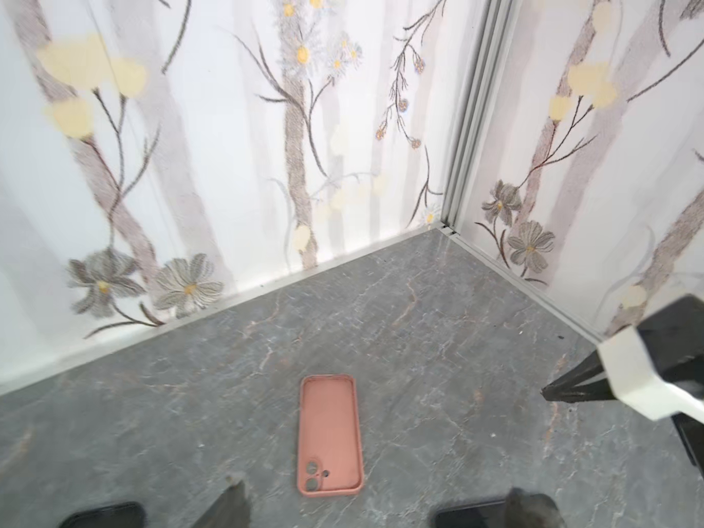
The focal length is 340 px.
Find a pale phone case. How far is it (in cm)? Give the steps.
Pixel: (329, 442)
Opposite edges: (327, 375), (330, 495)
Size in the image = √((330 - 327)² + (495 - 375)²) = 120 px
Physical size ≈ 14.7 cm
Depth = focal length · physical size / size in the image = 340 · 14.7 / 120 = 41.6 cm
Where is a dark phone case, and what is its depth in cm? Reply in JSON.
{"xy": [130, 508], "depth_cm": 35.5}
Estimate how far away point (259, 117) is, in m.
0.492
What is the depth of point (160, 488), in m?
0.375
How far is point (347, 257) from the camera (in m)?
0.698
